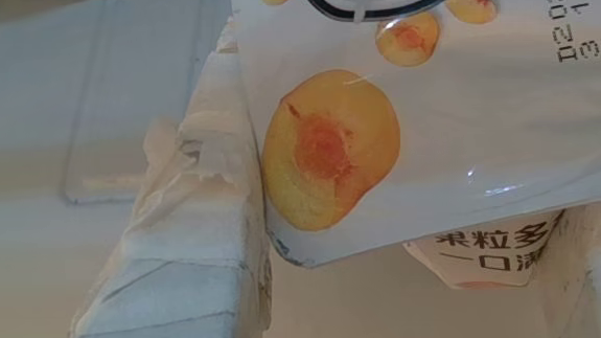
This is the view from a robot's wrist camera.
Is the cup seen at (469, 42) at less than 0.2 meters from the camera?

Yep

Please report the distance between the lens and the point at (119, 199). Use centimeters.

23.7 centimeters

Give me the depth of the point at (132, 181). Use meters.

0.239 meters

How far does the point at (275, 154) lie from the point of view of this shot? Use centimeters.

10.1 centimeters

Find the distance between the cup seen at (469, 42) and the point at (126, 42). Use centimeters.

19.7 centimeters

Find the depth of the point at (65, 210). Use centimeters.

24.0 centimeters

